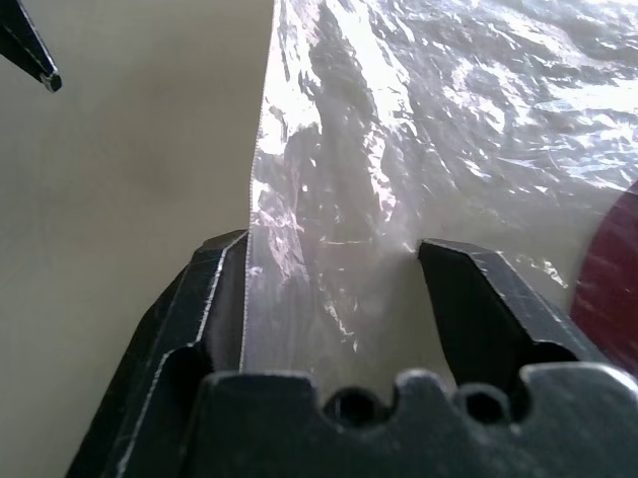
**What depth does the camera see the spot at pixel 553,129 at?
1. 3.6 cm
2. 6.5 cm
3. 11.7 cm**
3

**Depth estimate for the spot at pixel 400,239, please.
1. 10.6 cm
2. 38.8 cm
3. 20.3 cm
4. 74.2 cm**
1

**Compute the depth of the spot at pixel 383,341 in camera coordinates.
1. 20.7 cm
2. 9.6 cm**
2

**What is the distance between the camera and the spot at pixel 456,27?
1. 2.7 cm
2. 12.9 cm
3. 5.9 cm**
2

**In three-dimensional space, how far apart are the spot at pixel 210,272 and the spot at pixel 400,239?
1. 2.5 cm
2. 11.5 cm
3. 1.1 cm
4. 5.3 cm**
4

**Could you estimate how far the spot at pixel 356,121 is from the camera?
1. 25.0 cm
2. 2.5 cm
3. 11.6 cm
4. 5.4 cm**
3

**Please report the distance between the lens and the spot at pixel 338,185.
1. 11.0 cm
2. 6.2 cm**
1

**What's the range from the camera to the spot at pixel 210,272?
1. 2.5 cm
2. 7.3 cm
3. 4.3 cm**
2

